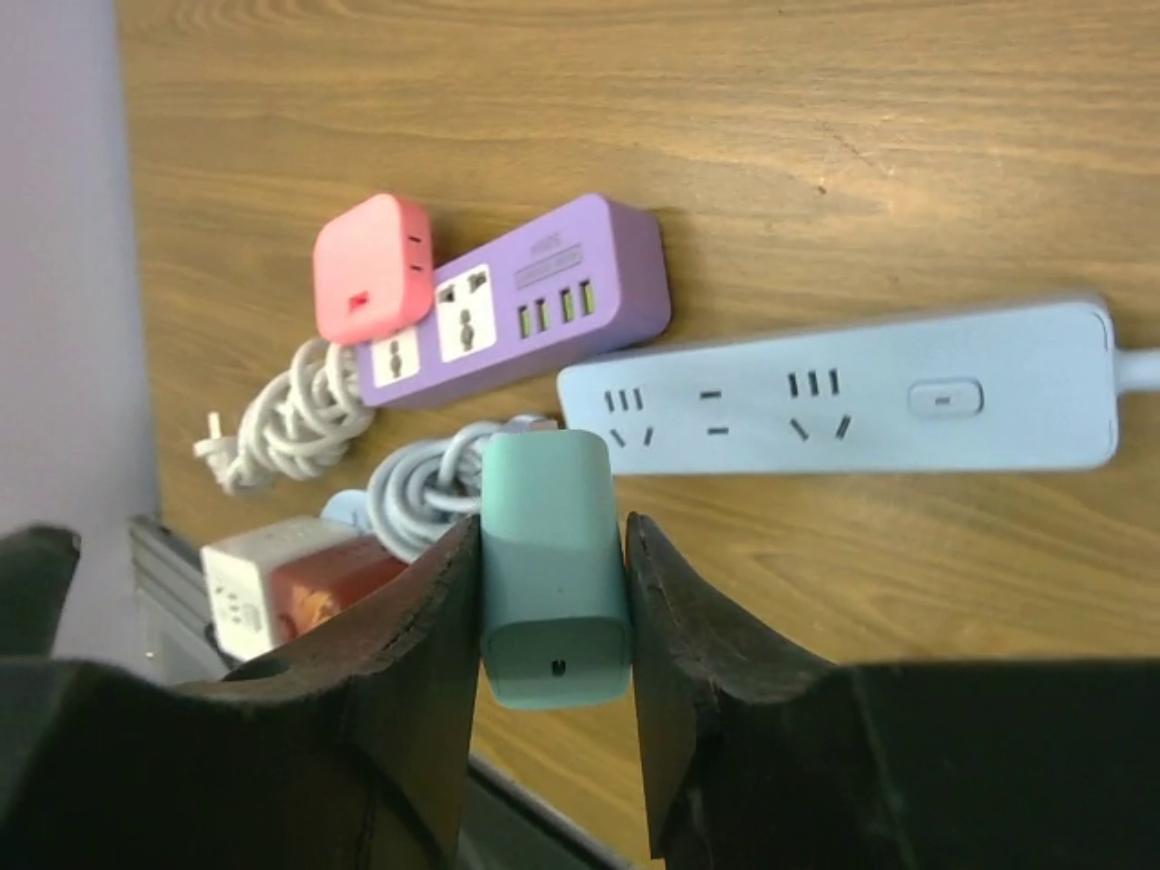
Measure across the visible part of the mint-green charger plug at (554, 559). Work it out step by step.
True size ≈ 5.3 cm
Opposite edges: (553, 430), (557, 707)
Apparent size = √((557 - 553)² + (707 - 430)²) = 277 px
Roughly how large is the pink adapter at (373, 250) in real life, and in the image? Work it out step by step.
True size ≈ 6.0 cm
Opposite edges: (373, 196), (373, 338)
Apparent size = 338 - 196 = 142 px
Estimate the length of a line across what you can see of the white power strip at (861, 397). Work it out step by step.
True size ≈ 4.2 cm
Opposite edges: (853, 327), (871, 469)
Apparent size = √((871 - 853)² + (469 - 327)²) = 143 px
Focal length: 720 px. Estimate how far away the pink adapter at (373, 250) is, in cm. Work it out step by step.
Distance from the camera = focal length × true size / apparent size = 720 × 6.0 / 142 = 30.4 cm
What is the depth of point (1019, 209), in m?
0.199
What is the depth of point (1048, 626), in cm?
21.5
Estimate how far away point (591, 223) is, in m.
0.249
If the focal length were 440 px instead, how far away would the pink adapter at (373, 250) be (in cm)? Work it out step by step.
Distance from the camera = focal length × true size / apparent size = 440 × 6.0 / 142 = 18.6 cm
